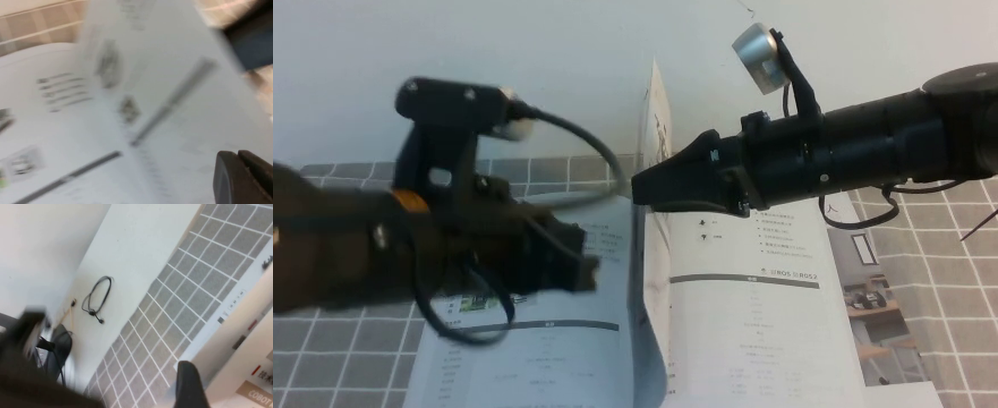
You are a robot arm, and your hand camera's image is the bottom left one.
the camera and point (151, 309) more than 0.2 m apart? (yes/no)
yes
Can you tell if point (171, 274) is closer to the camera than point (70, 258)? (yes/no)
yes
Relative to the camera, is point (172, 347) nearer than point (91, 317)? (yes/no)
yes
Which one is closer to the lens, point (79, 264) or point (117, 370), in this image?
point (117, 370)
